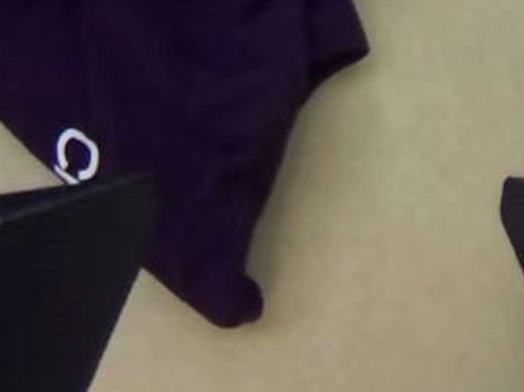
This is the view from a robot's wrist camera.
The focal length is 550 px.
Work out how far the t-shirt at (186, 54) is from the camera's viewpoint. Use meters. Roughly 0.293 m.
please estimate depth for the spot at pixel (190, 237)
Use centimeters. Looks like 25.8 cm.
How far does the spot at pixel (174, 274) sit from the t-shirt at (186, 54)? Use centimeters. 12.0 cm or so.
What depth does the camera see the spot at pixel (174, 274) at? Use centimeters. About 26.2 cm from the camera.
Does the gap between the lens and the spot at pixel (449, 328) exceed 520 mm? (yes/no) No
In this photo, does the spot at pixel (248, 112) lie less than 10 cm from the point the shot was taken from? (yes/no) No
